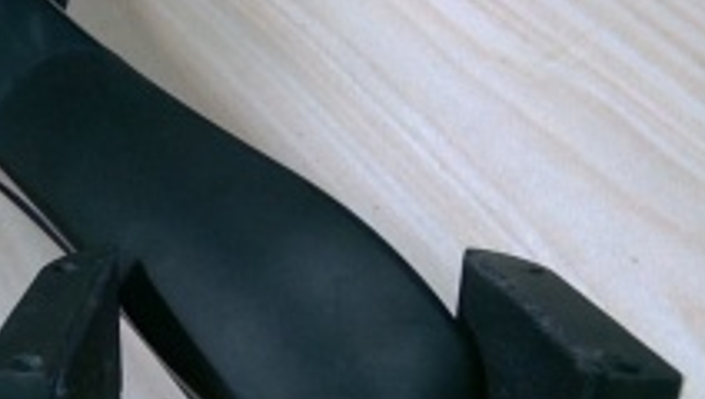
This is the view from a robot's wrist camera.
- How much distance separates the camera from the surface at (443, 204)?
- From the lens, the surface at (443, 204) is about 21.2 centimeters away.
- What's the depth to the surface at (560, 247)?
- In camera coordinates, the surface at (560, 247) has a depth of 20.5 centimeters.
- Q: distance between the surface at (443, 204) and the surface at (194, 317)?
- A string stretched from the surface at (443, 204) to the surface at (194, 317) would measure 12.1 centimeters.
- distance camera the surface at (566, 38)
- The surface at (566, 38) sits 23.3 centimeters from the camera.
